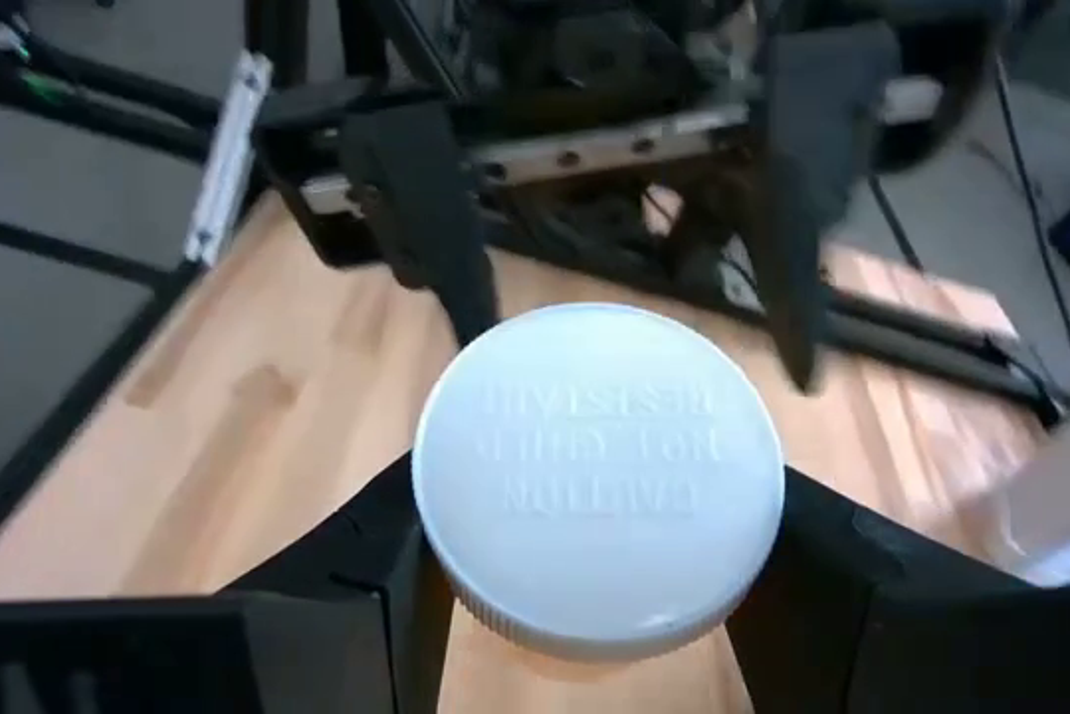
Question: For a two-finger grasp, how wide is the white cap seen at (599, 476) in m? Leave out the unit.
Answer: 0.041

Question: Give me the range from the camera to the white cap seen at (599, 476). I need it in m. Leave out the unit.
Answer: 0.070

